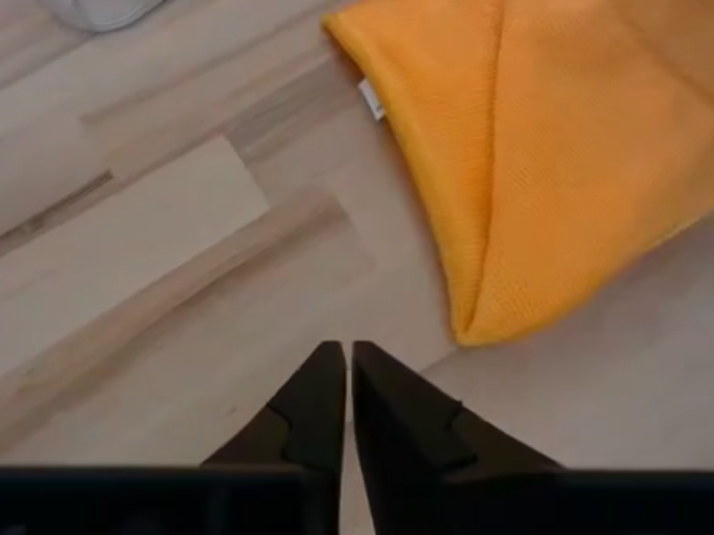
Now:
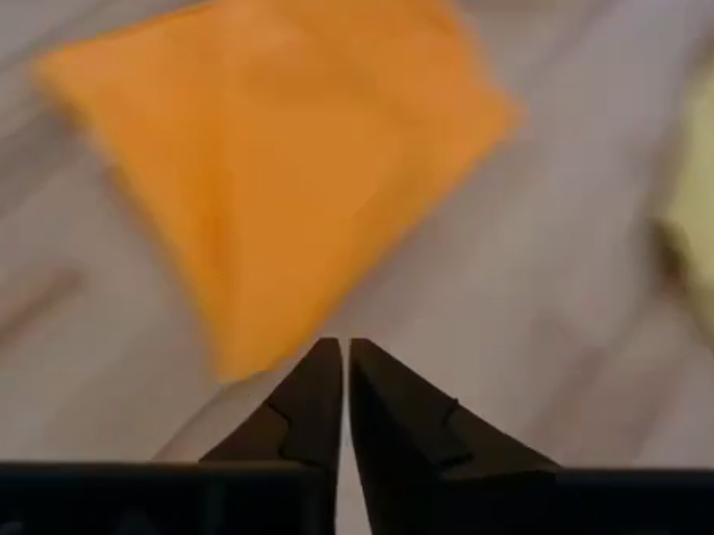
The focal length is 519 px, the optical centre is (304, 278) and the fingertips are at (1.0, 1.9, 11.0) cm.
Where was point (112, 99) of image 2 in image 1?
[392, 52]
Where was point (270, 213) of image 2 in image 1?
[538, 179]
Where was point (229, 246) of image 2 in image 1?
[488, 208]
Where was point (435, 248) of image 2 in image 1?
out of view
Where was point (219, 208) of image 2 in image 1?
[485, 168]
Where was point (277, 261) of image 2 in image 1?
[538, 229]
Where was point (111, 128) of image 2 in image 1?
[385, 79]
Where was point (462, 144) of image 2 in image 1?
out of view
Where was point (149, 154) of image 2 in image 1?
[423, 106]
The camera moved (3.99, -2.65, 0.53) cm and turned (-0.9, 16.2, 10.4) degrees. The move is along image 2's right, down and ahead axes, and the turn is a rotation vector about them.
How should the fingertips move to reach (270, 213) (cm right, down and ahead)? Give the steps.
In image 1: (538, 179)
Lens distortion: small
Corrected for the turn = (538, 179) rotated by (0.9, -16.2, -10.4) degrees = (359, 153)
Parallax in x = 359 − 270 = 89 px
Pixels from centre = 359 − 304 = 55 px
Depth = (focal length × move right − pixels from centre × move ahead) / parallax = (519 × 3.99 − 55 × 0.53) / 89 = (2070.81 − 29.15) / 89 = 2041.66 / 89 = 22.9 cm
Right of the camera = (x − centre x) × depth / focal length = (270 − 304) × 22.9 / 519 = -1.5 cm
Down from the camera = (y − centre y) × depth / focal length = (213 − 278) × 22.9 / 519 = -2.9 cm
From the fingertips = (right, down, depth) − fingertips = (-1.5, -2.9, 22.9) − (1.0, 1.9, 11.0) = (-2.5, -4.8, 11.9) cm
Is that point where the fingertips would close? no
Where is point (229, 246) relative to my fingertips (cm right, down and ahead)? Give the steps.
In image 1: (488, 208)
Lens distortion: small
Corrected for the turn = (488, 208) rotated by (0.9, -16.2, -10.4) degrees = (320, 186)
Parallax in x = 320 − 229 = 91 px
Pixels from centre = 320 − 304 = 16 px
Depth = (focal length × move right − pixels from centre × move ahead) / parallax = (519 × 3.99 − 16 × 0.53) / 91 = (2070.81 − 8.48) / 91 = 2062.33 / 91 = 22.7 cm
Right of the camera = (x − centre x) × depth / focal length = (229 − 304) × 22.7 / 519 = -3.3 cm
Down from the camera = (y − centre y) × depth / focal length = (246 − 278) × 22.7 / 519 = -1.4 cm
From the fingertips = (right, down, depth) − fingertips = (-3.3, -1.4, 22.7) − (1.0, 1.9, 11.0) = (-4.3, -3.3, 11.7) cm
Is that point where the fingertips would close? no
